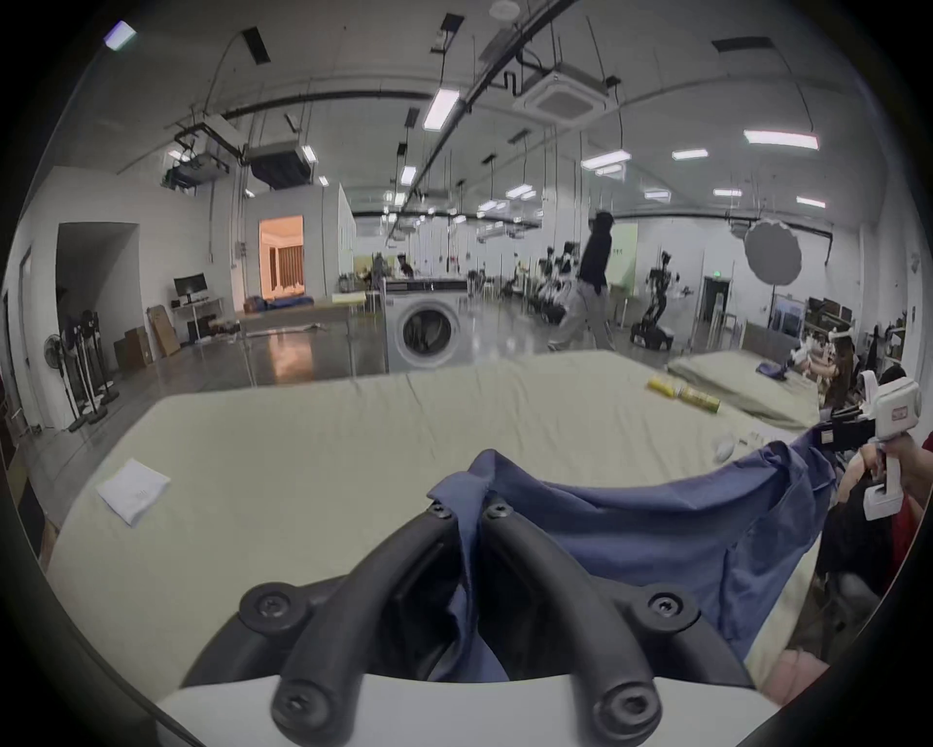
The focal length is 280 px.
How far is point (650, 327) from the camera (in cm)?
363.2
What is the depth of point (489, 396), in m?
0.776
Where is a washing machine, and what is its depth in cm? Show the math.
Position in the image: (423, 310)
Opposite edges: (384, 325), (464, 321)
Size in the image = √((464 − 384)² + (325 − 321)²) = 80 px
True size ≈ 56.6 cm
Distance from the camera = focal length × true size ÷ size in the image = 280 × 56.6 ÷ 80 = 198.1 cm
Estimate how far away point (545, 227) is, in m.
6.628
